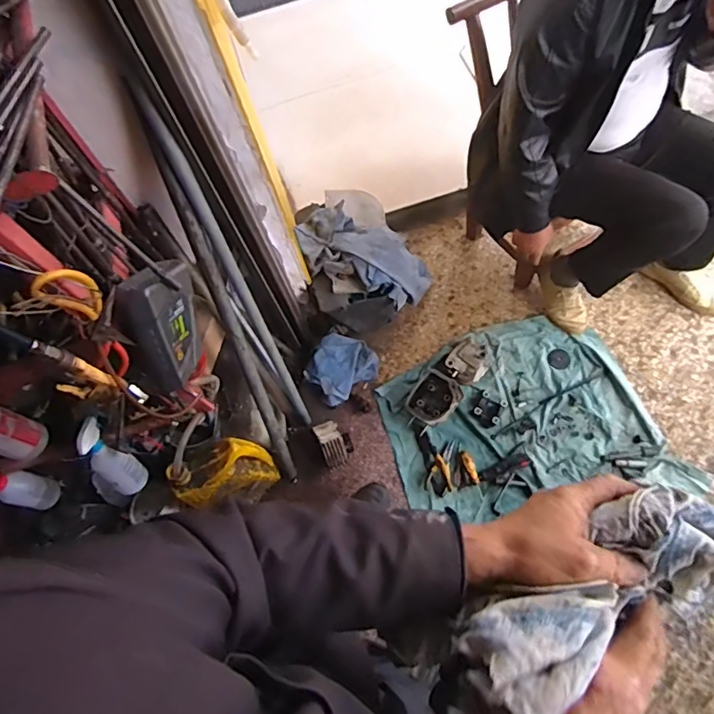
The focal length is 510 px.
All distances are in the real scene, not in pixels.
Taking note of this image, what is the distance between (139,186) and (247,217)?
22.6cm

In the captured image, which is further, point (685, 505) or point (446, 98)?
point (446, 98)

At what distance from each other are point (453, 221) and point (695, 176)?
74.3cm

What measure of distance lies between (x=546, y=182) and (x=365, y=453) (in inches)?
33.79

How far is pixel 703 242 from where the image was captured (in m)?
1.352

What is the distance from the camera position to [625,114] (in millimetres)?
1107

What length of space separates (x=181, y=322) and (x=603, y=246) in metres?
1.070

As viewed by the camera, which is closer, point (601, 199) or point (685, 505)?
point (685, 505)

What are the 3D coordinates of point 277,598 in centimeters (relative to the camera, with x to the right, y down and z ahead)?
(-5.5, 16.7, 35.5)

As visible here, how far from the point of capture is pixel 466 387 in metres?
1.499

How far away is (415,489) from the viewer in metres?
1.420

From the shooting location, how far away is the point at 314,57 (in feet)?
6.454

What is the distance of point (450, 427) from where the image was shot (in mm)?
1475

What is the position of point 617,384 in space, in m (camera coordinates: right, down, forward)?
(0.758, 0.081, 1.494)

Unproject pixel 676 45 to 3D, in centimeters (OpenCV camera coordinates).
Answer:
(64.0, -62.5, 102.6)

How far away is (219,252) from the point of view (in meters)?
1.013

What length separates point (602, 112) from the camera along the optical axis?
105.0 centimetres

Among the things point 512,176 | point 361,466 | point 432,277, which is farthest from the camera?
point 432,277

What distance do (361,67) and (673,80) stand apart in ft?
3.765

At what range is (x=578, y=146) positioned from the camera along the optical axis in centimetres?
111.9

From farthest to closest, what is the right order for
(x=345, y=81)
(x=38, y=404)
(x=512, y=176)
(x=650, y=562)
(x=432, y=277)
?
(x=345, y=81)
(x=432, y=277)
(x=512, y=176)
(x=38, y=404)
(x=650, y=562)

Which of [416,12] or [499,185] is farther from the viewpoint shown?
[416,12]

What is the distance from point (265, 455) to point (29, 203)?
2.966 ft
